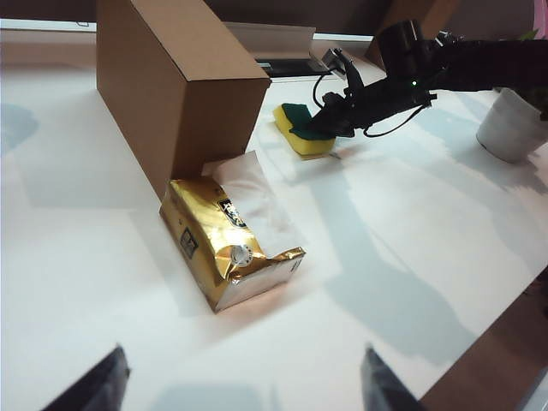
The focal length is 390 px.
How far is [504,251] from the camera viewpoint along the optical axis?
2.121 ft

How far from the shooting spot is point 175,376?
338mm

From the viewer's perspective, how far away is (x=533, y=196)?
0.826m

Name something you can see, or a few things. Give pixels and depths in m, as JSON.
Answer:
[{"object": "tissue pack", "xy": [226, 248], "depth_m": 0.371}, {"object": "white pot", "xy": [515, 125], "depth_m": 0.830}]

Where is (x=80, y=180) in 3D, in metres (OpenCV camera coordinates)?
(-0.226, -0.030, 0.439)

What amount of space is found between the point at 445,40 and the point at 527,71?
0.905 metres

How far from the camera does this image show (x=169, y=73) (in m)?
0.355

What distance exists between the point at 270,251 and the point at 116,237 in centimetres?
16.3

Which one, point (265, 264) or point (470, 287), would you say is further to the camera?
point (470, 287)

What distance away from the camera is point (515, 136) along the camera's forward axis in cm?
84.2

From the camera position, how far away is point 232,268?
36.3 centimetres

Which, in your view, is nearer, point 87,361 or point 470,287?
point 87,361

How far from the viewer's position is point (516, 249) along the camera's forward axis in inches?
26.09

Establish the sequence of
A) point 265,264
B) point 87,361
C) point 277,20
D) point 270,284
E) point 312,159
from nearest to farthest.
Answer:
point 87,361 < point 265,264 < point 270,284 < point 312,159 < point 277,20

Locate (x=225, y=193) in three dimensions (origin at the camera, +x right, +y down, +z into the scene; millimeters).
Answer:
(-59, -14, 412)

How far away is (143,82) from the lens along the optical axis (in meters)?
0.410

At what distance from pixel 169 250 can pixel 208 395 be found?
15.3 cm

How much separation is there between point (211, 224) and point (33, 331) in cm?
17.2
